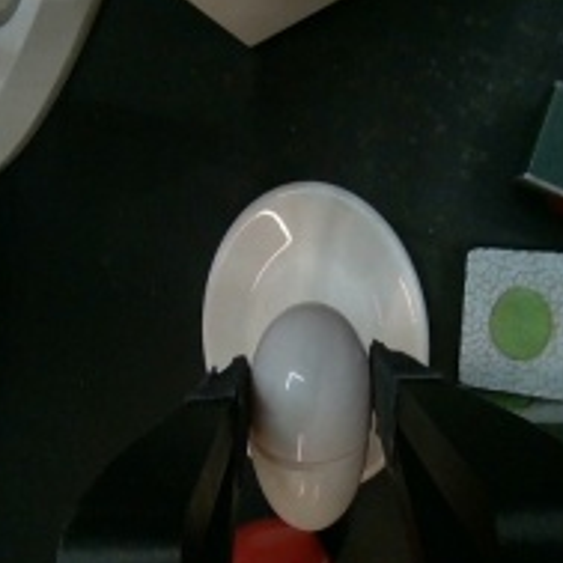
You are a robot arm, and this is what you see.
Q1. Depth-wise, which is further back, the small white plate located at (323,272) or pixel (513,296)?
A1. The small white plate located at (323,272)

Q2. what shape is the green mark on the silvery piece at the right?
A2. round, like a circle

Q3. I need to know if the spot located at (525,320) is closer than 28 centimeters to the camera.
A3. Yes

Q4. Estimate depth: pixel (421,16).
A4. 20.4 centimeters

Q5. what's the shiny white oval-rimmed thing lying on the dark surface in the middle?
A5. a small plate or dish

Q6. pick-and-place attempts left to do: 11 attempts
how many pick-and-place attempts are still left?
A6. 11 attempts

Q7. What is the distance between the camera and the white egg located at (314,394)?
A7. 12.4 centimeters

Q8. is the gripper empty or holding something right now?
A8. holding something

